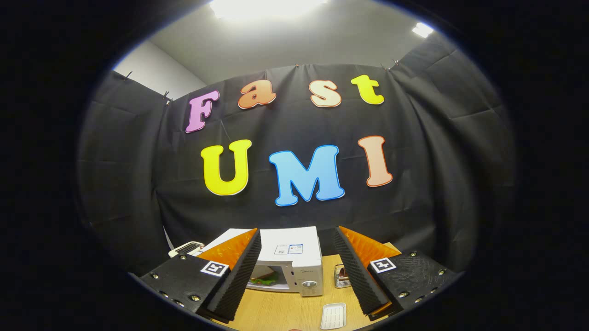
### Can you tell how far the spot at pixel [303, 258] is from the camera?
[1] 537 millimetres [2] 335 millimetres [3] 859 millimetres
[2] 335 millimetres

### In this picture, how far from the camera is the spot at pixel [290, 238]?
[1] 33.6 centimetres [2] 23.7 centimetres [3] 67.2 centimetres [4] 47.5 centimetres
[4] 47.5 centimetres

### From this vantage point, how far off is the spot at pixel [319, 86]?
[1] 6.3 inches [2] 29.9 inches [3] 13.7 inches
[2] 29.9 inches

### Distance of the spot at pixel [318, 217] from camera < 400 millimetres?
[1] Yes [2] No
[2] No

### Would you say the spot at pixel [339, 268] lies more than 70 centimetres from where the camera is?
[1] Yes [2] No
[2] No

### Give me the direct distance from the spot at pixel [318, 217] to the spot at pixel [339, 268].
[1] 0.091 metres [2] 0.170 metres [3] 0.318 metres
[3] 0.318 metres

